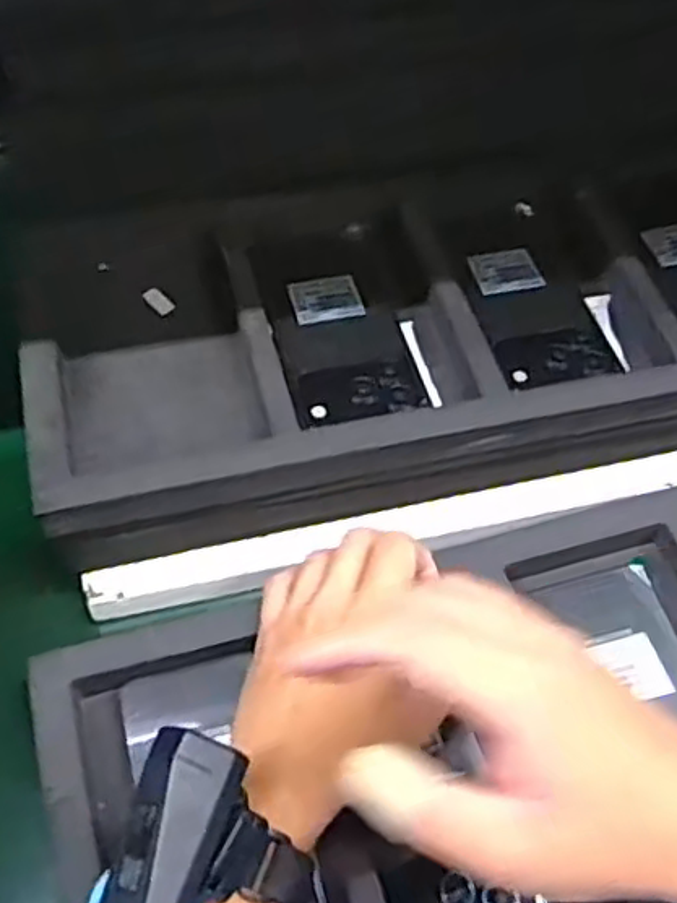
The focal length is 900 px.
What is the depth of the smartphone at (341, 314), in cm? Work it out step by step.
Opposite edges: (315, 233), (367, 418)
True span across the line of sight: about 11.1 cm
Span in the image = sqrt((367 - 315)^2 + (418 - 233)^2) = 192 px
Depth = focal length * true span / span in the image = 900 * 11.1 / 192 = 52.0 cm
